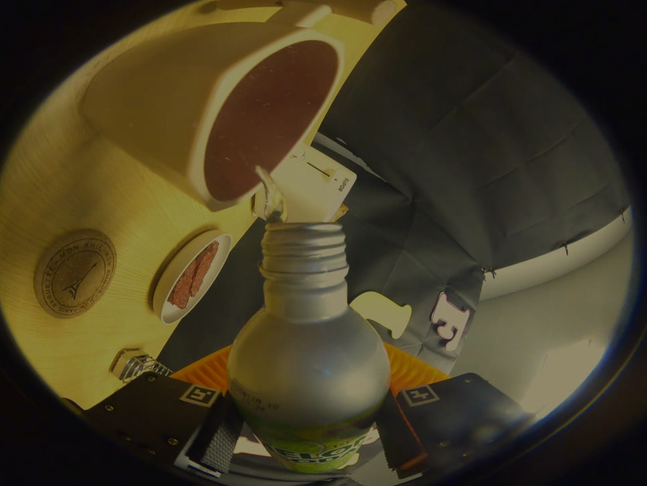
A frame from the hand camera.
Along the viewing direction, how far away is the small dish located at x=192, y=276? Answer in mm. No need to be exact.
315
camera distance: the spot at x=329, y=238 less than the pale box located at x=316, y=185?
yep
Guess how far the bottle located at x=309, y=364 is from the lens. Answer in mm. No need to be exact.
62
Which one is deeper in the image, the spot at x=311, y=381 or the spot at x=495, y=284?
spot at x=495, y=284
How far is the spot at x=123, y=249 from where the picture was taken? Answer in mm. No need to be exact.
153
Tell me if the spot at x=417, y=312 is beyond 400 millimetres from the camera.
yep
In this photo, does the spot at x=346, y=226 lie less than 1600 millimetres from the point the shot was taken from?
yep
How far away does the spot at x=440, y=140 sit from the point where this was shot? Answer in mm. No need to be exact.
797
